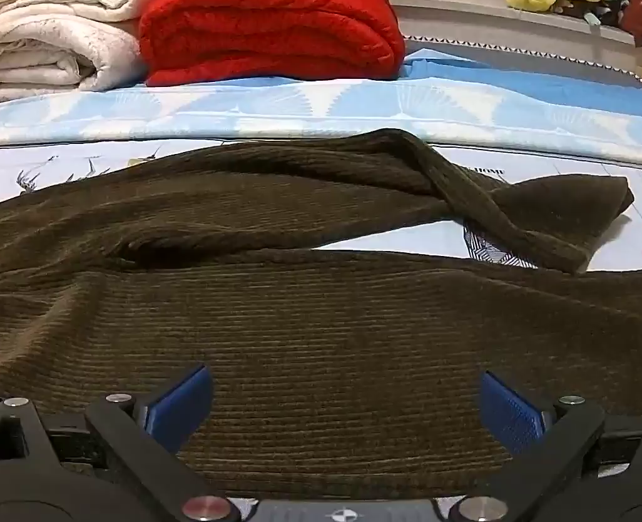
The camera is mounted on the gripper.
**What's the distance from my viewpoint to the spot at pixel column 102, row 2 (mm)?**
Roughly 924 millimetres from the viewpoint.

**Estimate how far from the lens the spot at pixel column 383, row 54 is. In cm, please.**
About 91.8 centimetres from the camera.

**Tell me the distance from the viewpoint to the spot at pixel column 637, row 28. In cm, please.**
114.5 centimetres.

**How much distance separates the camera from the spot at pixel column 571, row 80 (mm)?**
About 1075 millimetres.

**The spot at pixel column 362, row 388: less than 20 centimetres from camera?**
no

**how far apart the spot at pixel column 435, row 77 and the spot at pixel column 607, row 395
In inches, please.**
Somewhere around 30.9 inches.

